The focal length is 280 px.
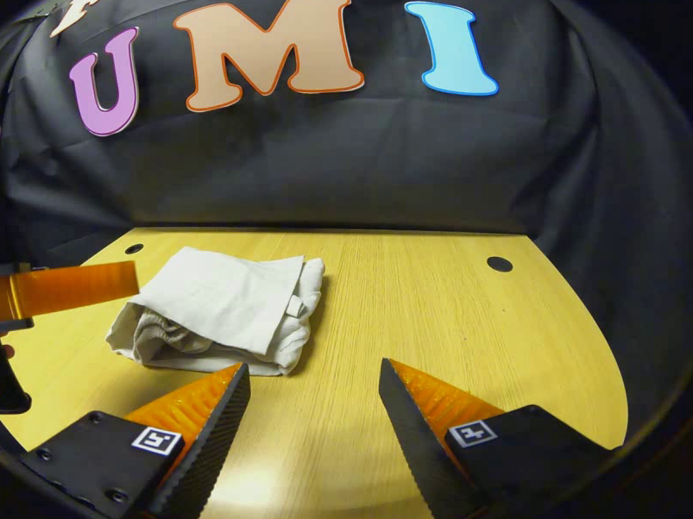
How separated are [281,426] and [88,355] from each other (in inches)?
13.09

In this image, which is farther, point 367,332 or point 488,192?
point 488,192

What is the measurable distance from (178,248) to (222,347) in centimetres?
38.5

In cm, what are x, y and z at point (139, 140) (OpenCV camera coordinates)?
(-46.9, -31.7, 44.9)

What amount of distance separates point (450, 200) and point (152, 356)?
61.9 centimetres

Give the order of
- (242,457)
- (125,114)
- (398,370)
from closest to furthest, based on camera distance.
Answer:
(398,370), (242,457), (125,114)

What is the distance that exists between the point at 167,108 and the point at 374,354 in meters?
0.65

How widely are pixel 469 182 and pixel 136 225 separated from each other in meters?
0.88

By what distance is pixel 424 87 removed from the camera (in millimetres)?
409

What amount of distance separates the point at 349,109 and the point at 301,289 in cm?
37.8

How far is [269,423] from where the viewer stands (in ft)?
0.77

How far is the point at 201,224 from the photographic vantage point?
65.4 cm

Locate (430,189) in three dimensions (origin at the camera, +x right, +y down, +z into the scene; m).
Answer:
(0.177, -0.162, 0.539)

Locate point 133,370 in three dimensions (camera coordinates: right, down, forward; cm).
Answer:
(-28.2, 17.7, 26.5)

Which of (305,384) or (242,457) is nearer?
(242,457)

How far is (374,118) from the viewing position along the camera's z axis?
457 mm

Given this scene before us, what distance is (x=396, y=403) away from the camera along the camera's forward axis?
0.12 meters

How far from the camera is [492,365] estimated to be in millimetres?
295

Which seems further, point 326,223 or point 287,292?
point 326,223

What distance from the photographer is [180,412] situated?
8.3 centimetres

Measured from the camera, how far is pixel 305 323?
0.33 m

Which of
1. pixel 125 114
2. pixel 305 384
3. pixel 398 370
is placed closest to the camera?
pixel 398 370

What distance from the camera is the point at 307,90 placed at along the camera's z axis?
42.5 centimetres
